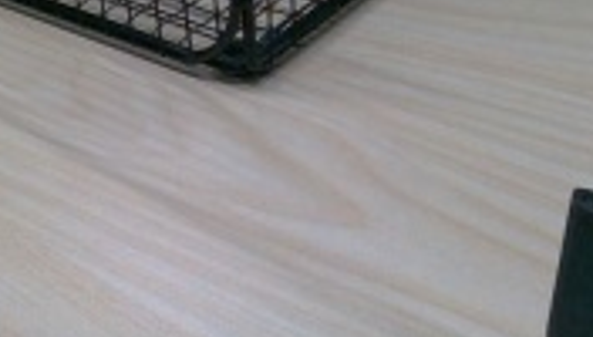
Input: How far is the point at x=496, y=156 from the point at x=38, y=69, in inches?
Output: Around 6.1 inches, point to point.
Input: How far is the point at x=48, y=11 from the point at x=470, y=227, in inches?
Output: Around 7.1 inches, point to point.
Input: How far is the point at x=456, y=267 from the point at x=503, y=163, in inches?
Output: Around 1.7 inches, point to point.
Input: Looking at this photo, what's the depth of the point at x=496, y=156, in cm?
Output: About 20.8 centimeters.
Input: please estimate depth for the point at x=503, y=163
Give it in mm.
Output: The depth is 206 millimeters.
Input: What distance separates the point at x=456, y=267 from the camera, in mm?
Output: Approximately 176 millimeters.
